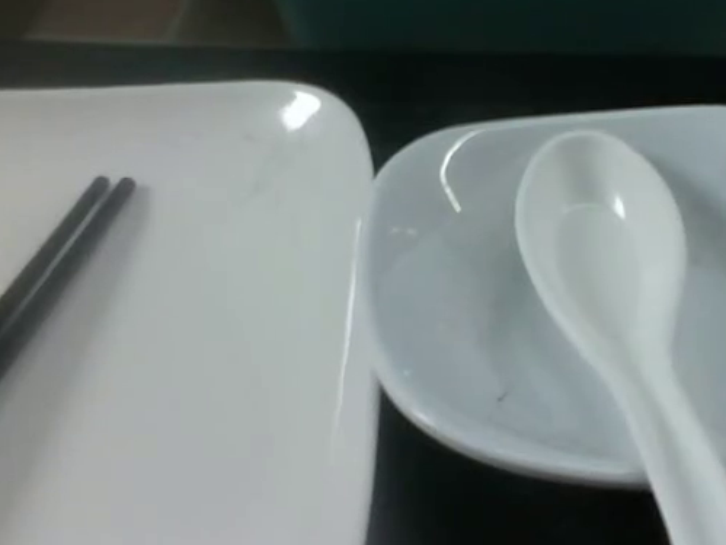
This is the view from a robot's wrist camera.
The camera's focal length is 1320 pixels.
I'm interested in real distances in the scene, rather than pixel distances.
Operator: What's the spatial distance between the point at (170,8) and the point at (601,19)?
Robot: 145mm.
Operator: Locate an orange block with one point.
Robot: No orange block visible.
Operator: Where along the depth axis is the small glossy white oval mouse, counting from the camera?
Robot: Not found.
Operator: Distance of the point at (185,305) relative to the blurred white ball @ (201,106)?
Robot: Not in view.
